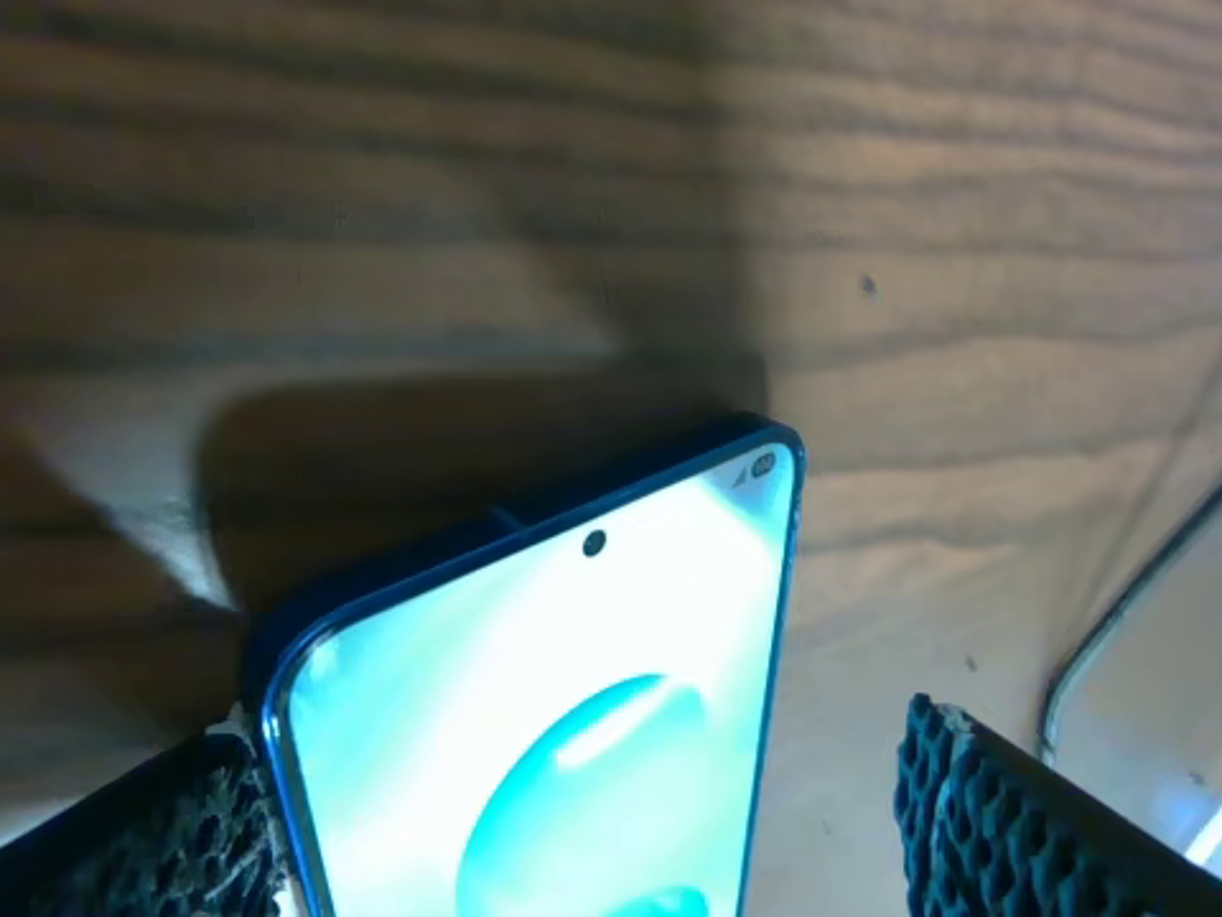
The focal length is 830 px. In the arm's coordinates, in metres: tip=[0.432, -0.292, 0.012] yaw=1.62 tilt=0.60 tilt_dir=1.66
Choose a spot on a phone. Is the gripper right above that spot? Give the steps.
Phone: pixel (515, 699)
Where the gripper would land: (555, 706)
Gap right in the picture ≈ -0.006 m
Gap up in the picture ≈ 0.004 m
Picture right, in the arm's axes = (cos(yaw), sin(yaw)) = (cos(1.62), sin(1.62)) = (-0.049, 0.999)
Picture up, in the arm's axes = (-sin(yaw), cos(yaw)) = (-0.999, -0.049)
Move = gap right * picture right + gap up * picture up = -0.006 * (-0.049, 0.999) + 0.004 * (-0.999, -0.049) = (-0.004, -0.006) m
New position = tip + move = (0.432, -0.292) + (-0.004, -0.006) = (0.428, -0.298) m
Length of the move = sqrt((-0.004)^2 + (-0.006)^2) = 0.007 m
Lined up (within 0.02 m)? 0.007 < 0.02, so yes
